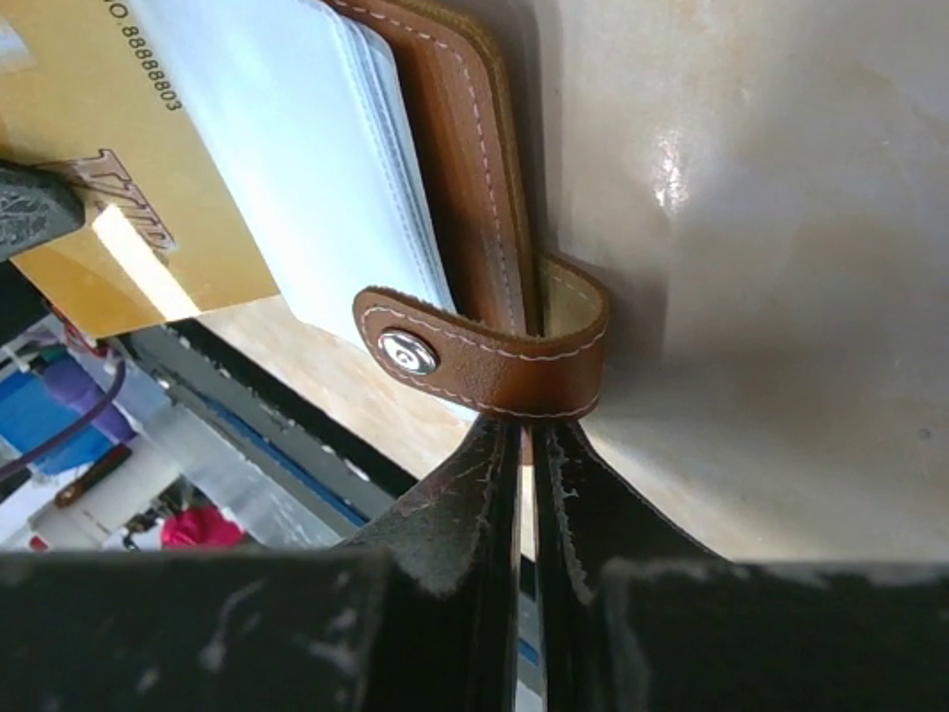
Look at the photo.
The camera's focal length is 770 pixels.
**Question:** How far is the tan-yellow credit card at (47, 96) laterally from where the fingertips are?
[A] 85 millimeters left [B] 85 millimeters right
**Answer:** A

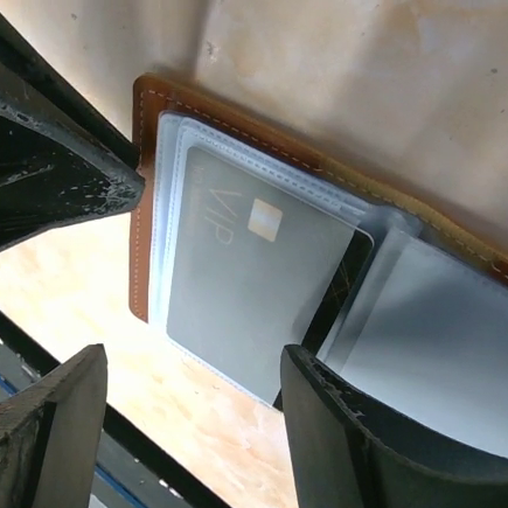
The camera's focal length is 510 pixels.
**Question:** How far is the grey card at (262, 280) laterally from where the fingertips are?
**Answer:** 20 millimeters right

